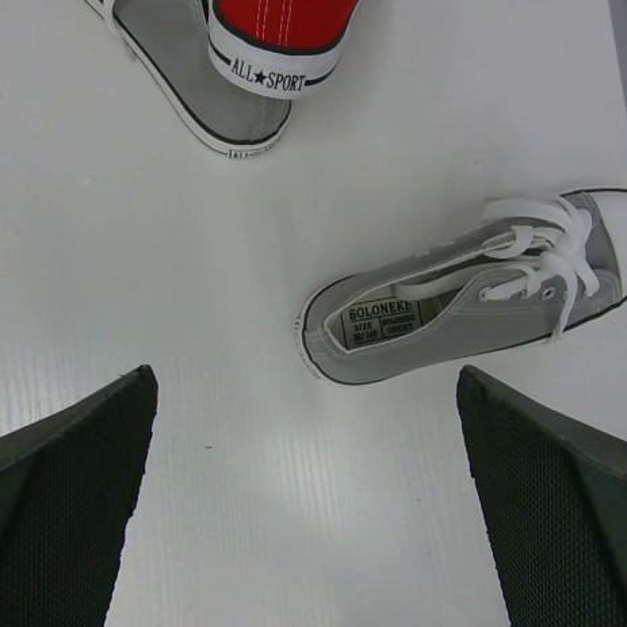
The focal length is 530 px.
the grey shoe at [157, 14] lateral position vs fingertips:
0.08 m left
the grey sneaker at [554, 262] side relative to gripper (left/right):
right
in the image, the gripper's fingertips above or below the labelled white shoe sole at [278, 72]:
below
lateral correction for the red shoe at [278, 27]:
0.01 m left
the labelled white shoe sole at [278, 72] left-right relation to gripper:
left
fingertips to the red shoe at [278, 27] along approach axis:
0.15 m
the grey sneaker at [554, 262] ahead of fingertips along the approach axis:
0.12 m
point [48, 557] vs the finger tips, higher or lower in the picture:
lower
